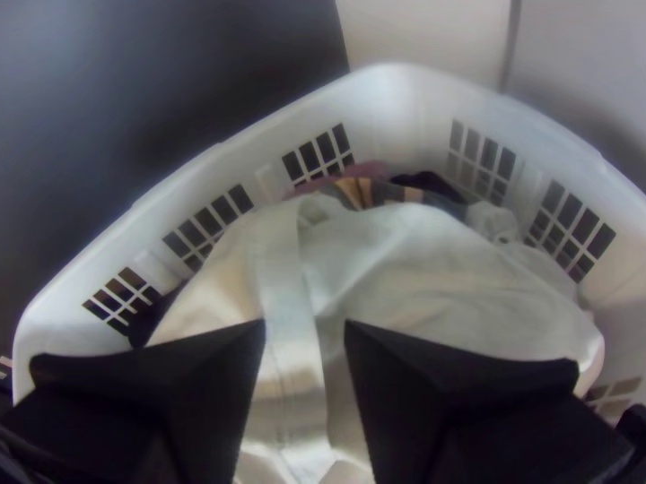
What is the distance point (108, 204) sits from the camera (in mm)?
681

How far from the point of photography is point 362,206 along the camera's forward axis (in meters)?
0.27

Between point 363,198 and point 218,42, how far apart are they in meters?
0.64

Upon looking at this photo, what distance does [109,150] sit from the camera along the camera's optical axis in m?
0.60

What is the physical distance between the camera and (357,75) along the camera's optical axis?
30.0 cm

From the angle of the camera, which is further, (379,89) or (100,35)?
(100,35)

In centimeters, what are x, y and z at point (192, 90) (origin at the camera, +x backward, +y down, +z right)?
(-65.7, -38.0, -31.9)

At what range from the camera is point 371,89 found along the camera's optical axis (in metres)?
0.31

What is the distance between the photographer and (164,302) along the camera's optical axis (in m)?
0.31

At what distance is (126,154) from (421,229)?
75.5cm

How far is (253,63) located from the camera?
0.71 meters

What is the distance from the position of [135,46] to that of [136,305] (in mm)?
584

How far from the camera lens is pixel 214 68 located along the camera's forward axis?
0.66 m

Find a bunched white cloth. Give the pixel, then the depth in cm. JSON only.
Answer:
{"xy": [432, 278], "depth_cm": 16.1}

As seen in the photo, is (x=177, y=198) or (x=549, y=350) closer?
(x=549, y=350)

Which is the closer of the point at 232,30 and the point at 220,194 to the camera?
the point at 220,194

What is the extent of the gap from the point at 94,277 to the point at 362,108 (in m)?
0.34

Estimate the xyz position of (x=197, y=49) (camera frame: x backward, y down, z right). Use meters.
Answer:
(-0.595, -0.466, -0.292)
